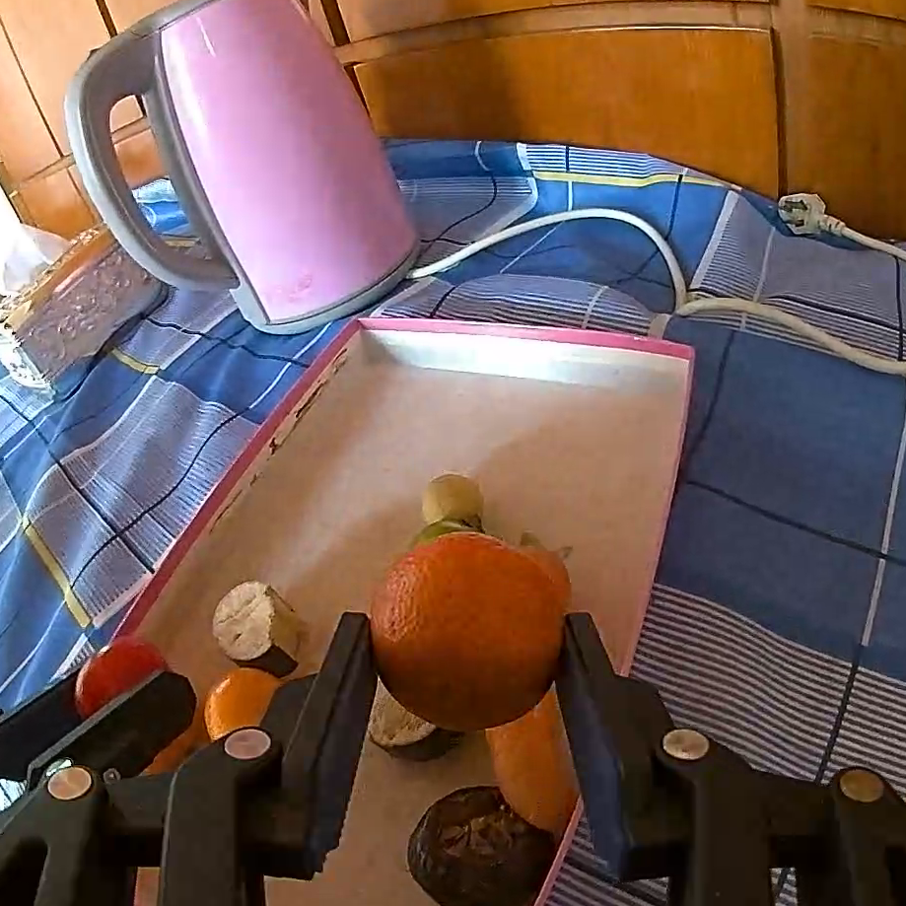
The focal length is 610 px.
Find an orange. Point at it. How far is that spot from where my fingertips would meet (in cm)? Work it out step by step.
Where the fingertips would meet: pixel (468, 633), depth ≈ 12.9 cm
Orange: pixel (468, 616), depth ≈ 10.3 cm
Ahead = object depth - fingertip depth = 10.3 - 12.9 = -2.6 cm
Right of the fingertips ≈ 0.0 cm
Down from the fingertips ≈ -1.1 cm
Distance = √(ahead² + right² + down²) = √((-2.6)² + 0.0² + (-1.1)²) = 2.8 cm
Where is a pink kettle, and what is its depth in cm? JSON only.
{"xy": [271, 154], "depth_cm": 31.8}
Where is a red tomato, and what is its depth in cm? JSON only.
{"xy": [129, 662], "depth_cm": 14.3}
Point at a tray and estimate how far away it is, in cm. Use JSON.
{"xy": [567, 425], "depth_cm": 28.0}
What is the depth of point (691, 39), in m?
0.321
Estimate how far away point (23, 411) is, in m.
0.488
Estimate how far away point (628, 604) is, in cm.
21.3
